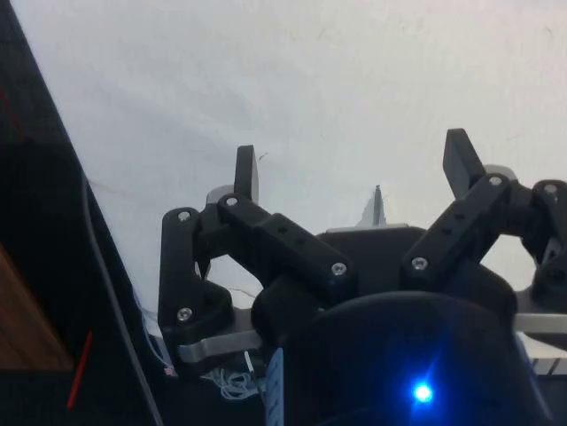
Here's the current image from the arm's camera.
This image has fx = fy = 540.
Out of the spot at pixel (65, 224) and the spot at pixel (300, 210), the one further from the camera is the spot at pixel (65, 224).
Going straight from the spot at pixel (86, 273) to the spot at pixel (300, 210) covers 818mm.
The camera sees the spot at pixel (83, 327) at a depth of 1180mm.
Of the spot at pixel (63, 178) and the spot at pixel (343, 153), nearest the camera position is the spot at pixel (343, 153).
The z-distance from the camera to the spot at pixel (86, 273) is 1354mm.
The 3D distance between the spot at pixel (83, 327) and the spot at pixel (65, 224) comes to 442mm.
Looking through the camera, the spot at pixel (291, 101) is about 614mm away.
distance from the spot at pixel (63, 178) to the spot at pixel (343, 153) is roughly 1199mm
